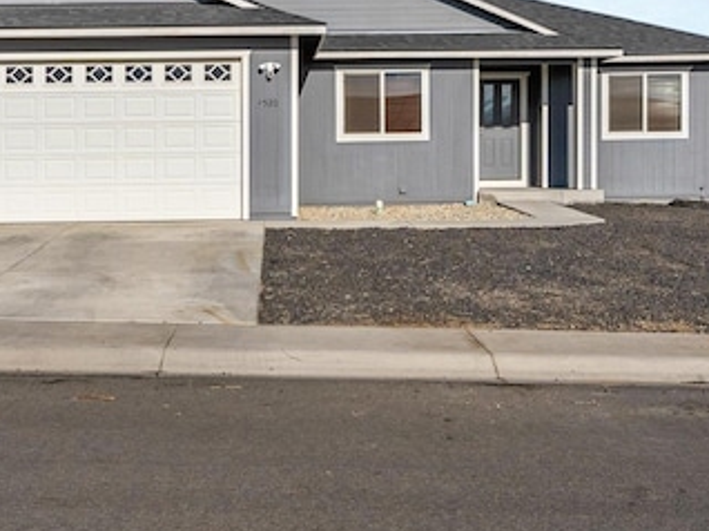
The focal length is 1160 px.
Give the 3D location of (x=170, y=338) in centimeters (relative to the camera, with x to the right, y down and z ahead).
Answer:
(-158, 62, 994)

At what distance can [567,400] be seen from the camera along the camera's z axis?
27.7 feet

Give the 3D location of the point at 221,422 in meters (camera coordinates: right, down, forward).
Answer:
(-0.85, 1.00, 7.50)

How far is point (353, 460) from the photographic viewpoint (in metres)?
6.68

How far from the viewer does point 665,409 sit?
27.1 feet

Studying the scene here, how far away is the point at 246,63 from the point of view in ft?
57.8

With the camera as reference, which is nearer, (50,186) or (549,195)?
(50,186)

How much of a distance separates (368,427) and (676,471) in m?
1.89

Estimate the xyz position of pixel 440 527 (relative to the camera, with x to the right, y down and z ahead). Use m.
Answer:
(0.40, 1.23, 5.60)

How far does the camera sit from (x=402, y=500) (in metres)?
5.99

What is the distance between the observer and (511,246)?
604 inches

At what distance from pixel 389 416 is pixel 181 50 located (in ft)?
35.9

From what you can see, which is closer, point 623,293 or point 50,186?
point 623,293

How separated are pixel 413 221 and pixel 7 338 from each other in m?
9.64

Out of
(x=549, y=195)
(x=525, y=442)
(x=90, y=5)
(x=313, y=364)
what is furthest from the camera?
(x=549, y=195)

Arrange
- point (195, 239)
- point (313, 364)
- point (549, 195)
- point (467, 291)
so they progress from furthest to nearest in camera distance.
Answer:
point (549, 195)
point (195, 239)
point (467, 291)
point (313, 364)

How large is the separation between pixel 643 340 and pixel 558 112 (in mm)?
13269

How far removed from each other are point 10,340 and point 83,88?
8.54 m

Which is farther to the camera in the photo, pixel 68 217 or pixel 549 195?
pixel 549 195

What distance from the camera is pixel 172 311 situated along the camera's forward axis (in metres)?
11.3

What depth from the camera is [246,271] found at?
13429 millimetres

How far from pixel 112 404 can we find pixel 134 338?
6.68ft

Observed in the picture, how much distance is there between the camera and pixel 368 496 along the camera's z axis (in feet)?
19.8
